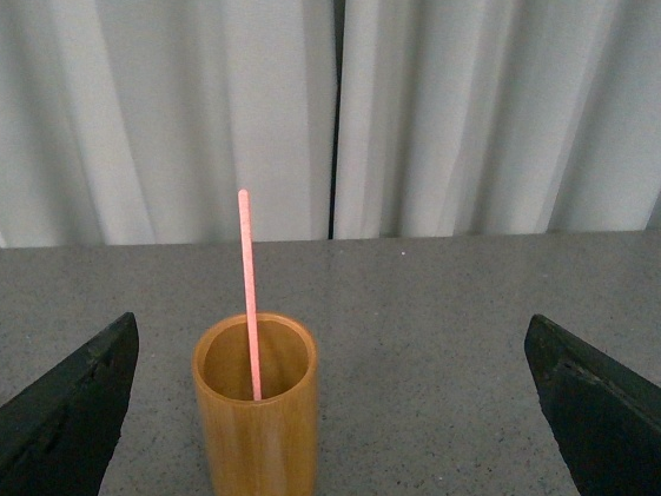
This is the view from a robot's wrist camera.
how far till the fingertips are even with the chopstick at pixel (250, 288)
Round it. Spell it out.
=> Nineteen centimetres
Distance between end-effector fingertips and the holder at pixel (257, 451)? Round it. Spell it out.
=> Twenty-two centimetres
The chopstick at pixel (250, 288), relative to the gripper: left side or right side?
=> Left
